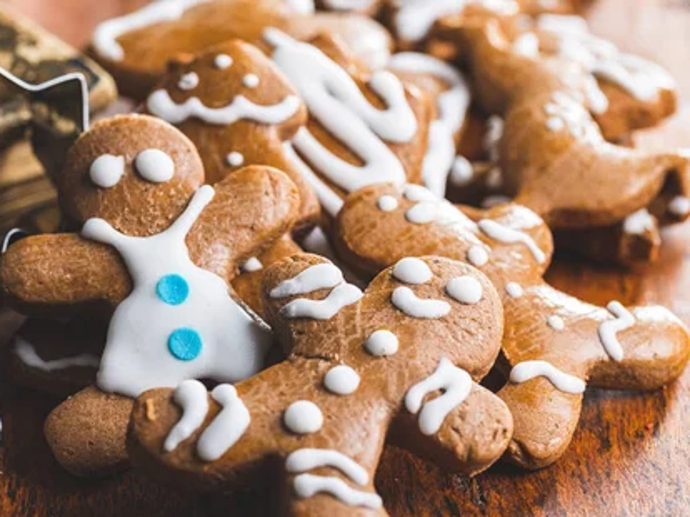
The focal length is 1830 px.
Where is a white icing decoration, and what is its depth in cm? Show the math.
Location: (159, 319)
Endpoints: (105, 220), (199, 377)
Size in the image = √((199 − 105)² + (377 − 220)²) = 183 px
Physical size ≈ 3.5 cm
Distance from the camera = focal length × physical size ÷ size in the image = 1830 × 3.5 ÷ 183 = 35.0 cm
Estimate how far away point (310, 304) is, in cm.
34.1
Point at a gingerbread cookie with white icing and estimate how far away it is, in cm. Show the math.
Location: (342, 406)
Endpoints: (182, 486), (499, 309)
Size in the image = √((499 − 182)² + (486 − 309)²) = 363 px
Physical size ≈ 6.6 cm
Distance from the camera = focal length × physical size ÷ size in the image = 1830 × 6.6 ÷ 363 = 33.3 cm
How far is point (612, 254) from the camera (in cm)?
41.6
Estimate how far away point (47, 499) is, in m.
0.35
